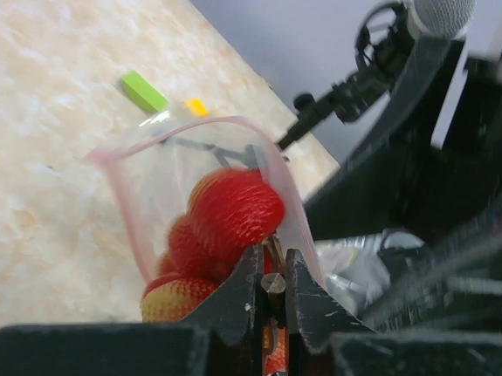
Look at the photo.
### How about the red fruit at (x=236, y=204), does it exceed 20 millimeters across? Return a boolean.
True

